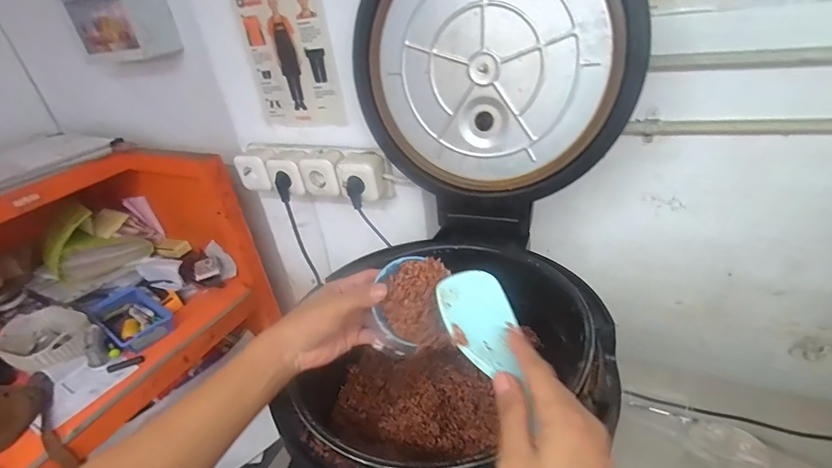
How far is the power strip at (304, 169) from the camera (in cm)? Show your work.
Edges: (233, 164), (387, 178)
Real size ≈ 32.2 cm
Size in pixels = √((387 - 233)² + (178 - 164)²) = 155 px
Focal length ≈ 410 px
Depth = focal length · real size / size in pixels = 410 · 32.2 / 155 = 85.2 cm
